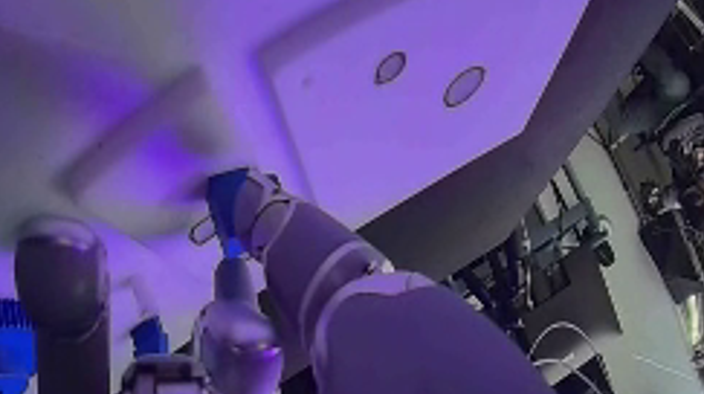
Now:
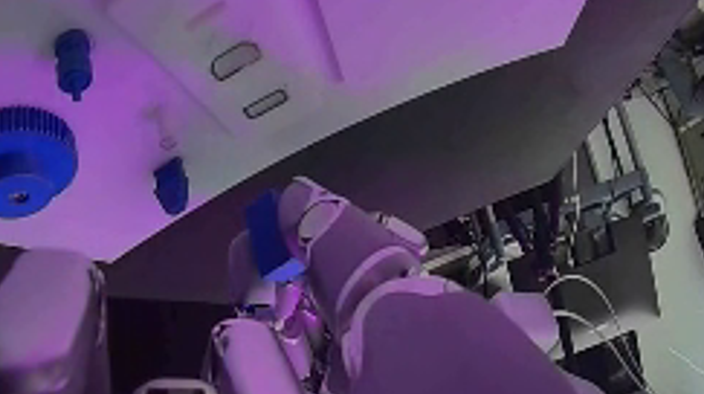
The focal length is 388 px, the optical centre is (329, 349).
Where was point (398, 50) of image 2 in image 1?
[372, 180]
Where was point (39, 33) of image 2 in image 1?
[0, 227]
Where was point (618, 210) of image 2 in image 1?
[567, 242]
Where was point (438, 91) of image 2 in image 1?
[406, 200]
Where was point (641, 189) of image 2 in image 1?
[587, 218]
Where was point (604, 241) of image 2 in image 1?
[558, 276]
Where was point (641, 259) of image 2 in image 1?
[596, 283]
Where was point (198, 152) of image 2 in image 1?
[174, 307]
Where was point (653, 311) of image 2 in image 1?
[614, 329]
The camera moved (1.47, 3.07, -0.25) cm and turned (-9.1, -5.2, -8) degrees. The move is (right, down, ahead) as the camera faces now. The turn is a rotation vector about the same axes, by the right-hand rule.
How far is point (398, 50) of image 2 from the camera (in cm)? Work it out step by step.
Match in image 1: (372, 180)
Lens distortion: too large to triangulate
Depth by eye: about 17.8 cm
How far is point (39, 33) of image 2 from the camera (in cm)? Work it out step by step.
Match in image 1: (0, 227)
Lens distortion: too large to triangulate
Depth by eye: about 9.6 cm
